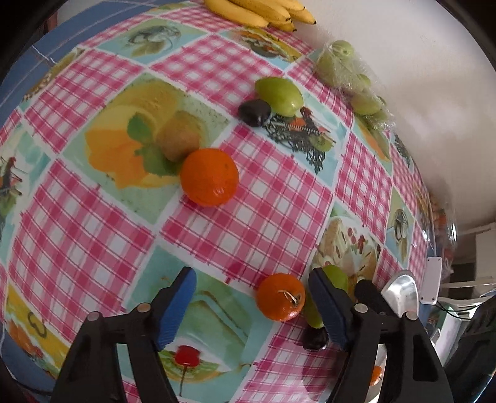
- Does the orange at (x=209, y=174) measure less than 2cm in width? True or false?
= False
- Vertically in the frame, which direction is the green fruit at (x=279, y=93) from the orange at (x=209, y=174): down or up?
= up
